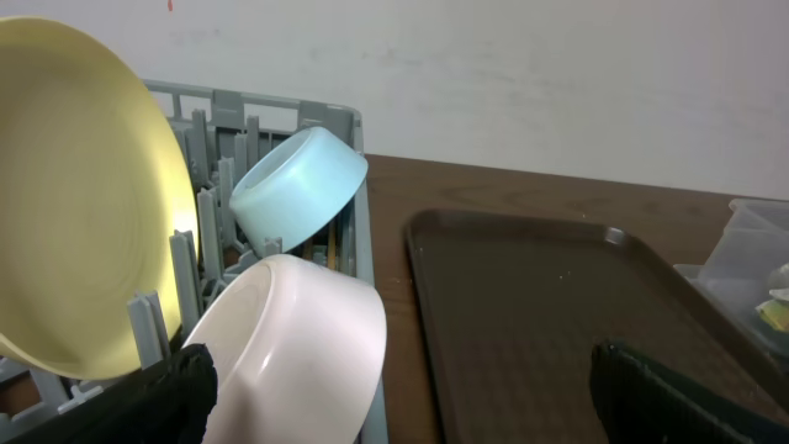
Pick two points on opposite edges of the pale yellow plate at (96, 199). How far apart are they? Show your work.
Physical size ~ 17.7 cm
Opposite edges: (98, 43), (98, 378)
Size in the image = 378 - 43 = 335 px
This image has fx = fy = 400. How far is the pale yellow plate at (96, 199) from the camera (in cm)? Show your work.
Distance from the camera = focal length * physical size / size in the image = 400 * 17.7 / 335 = 21.1 cm
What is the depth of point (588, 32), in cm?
53.4
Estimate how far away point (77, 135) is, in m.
0.220
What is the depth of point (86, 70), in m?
0.220
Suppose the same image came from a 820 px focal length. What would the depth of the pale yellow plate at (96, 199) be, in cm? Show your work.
Distance from the camera = focal length * physical size / size in the image = 820 * 17.7 / 335 = 43.3 cm
